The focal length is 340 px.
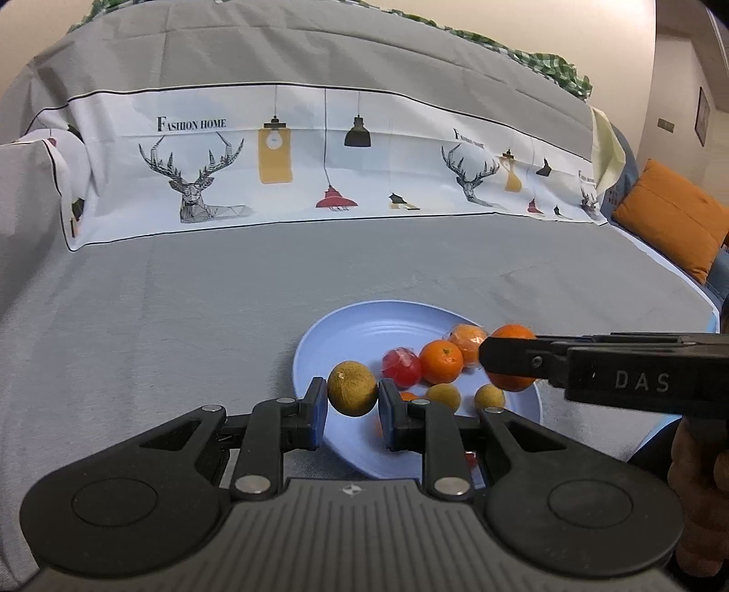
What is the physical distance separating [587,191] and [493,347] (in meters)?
1.205

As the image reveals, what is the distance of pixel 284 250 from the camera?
44.1cm

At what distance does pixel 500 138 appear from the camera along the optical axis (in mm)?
759

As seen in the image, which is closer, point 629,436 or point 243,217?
point 629,436

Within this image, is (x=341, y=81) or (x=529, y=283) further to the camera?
(x=341, y=81)

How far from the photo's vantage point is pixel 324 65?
0.540 meters

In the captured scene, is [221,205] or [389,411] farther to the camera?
[221,205]

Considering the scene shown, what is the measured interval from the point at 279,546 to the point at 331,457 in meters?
0.175

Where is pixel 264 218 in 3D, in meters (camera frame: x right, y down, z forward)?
(-0.145, -0.139, 0.522)

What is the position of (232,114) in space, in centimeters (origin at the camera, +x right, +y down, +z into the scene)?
(-22.2, -34.4, 51.6)

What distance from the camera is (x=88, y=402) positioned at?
0.634 ft

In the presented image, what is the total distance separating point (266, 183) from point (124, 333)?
403 mm

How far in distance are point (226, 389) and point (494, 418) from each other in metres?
0.207

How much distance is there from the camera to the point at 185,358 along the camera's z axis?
258mm

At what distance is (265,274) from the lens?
15.14 inches

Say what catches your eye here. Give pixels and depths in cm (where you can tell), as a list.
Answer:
- light blue plate [346,333]: 30.1 cm
- white printed band [296,160]
- orange cushion [670,214]
- yellow-brown round fruit [352,388]: 14.5 cm
- wrapped red fruit [401,367]: 25.8 cm
- grey cloth [182,310]: 30.7 cm

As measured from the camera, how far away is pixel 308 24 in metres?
0.493

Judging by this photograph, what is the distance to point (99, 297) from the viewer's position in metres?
0.297
